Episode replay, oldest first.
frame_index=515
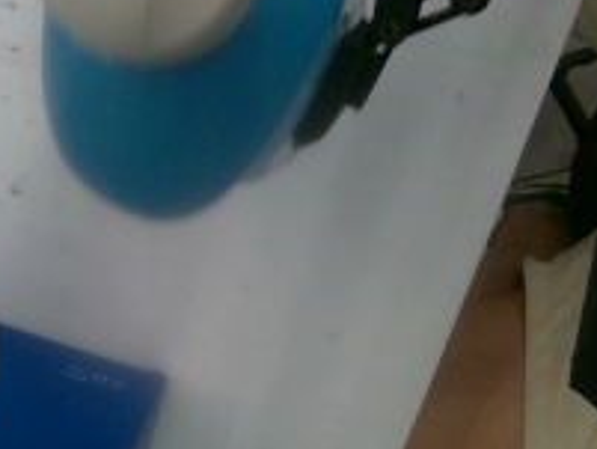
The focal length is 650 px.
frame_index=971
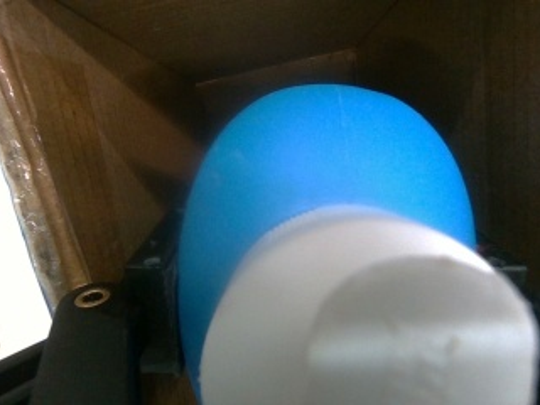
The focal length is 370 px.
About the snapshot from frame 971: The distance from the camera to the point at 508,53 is 0.085 m.
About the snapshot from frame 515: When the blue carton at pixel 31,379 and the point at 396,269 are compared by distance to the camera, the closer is the blue carton at pixel 31,379.
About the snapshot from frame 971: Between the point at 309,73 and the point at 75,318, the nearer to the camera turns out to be the point at 75,318.
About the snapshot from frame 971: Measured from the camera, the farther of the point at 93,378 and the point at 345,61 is the point at 345,61.
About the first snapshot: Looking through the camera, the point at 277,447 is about 0.380 m away.
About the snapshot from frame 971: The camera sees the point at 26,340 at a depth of 0.264 m.
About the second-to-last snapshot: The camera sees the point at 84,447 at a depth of 0.278 m.
